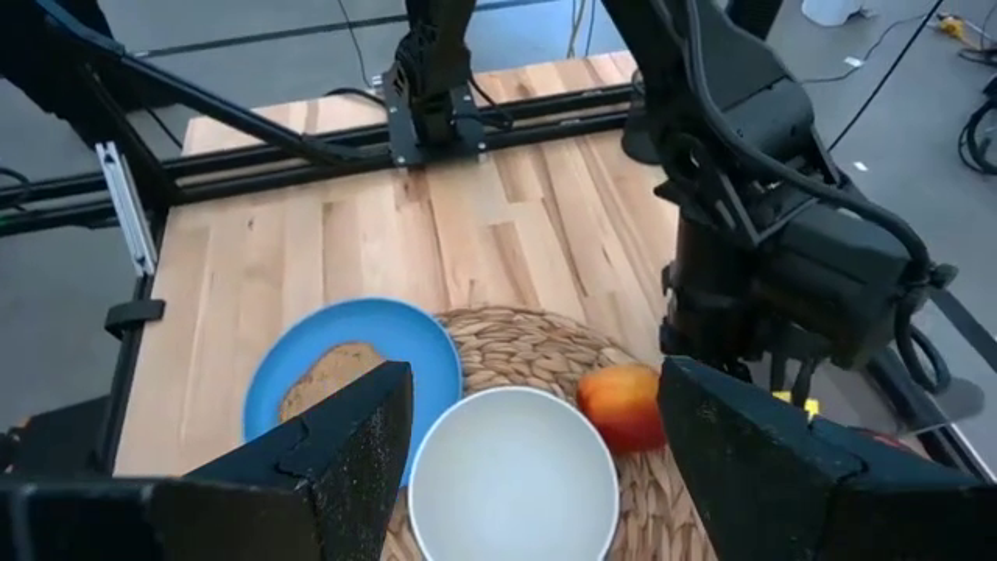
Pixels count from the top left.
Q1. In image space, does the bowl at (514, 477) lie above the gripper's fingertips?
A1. no

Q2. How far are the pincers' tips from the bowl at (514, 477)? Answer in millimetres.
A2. 332

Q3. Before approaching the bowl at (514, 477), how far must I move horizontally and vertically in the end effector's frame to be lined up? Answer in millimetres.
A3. right 6, then down 236

